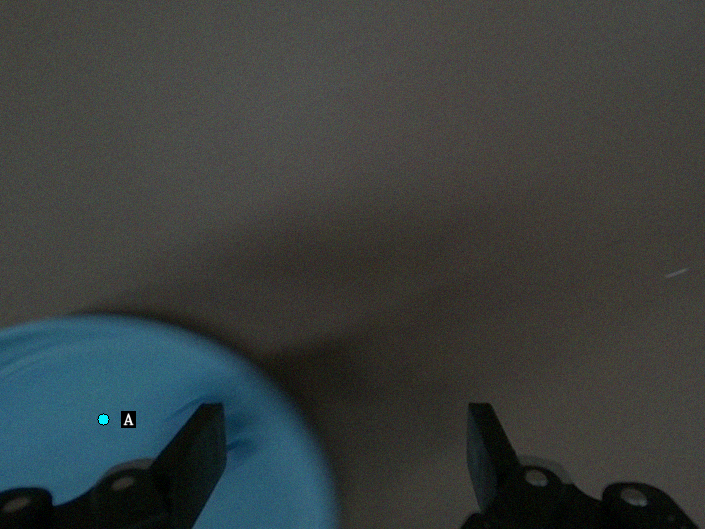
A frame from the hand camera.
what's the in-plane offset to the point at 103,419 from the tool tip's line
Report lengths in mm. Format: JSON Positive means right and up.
{"right_mm": -111, "up_mm": -22}
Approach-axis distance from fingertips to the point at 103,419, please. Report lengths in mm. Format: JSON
{"value_mm": 43}
